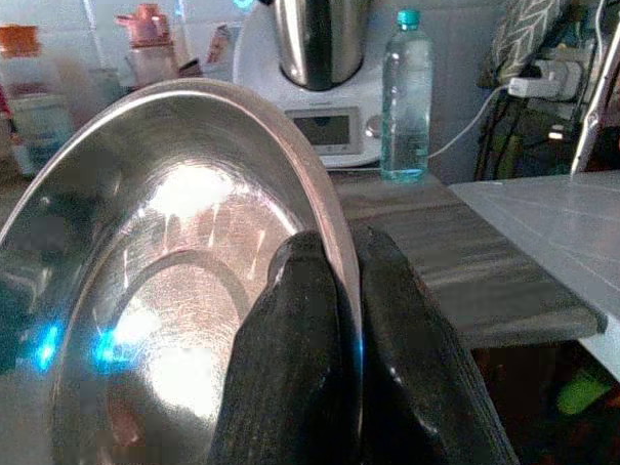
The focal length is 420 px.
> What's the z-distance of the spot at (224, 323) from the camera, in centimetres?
About 13.6 cm
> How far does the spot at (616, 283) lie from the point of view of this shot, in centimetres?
About 34.1 cm
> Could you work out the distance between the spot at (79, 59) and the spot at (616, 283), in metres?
About 0.964 m
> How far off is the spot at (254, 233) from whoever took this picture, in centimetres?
About 13.8 cm
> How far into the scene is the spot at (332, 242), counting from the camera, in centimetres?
About 7.6 cm
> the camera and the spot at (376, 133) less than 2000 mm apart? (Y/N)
Y
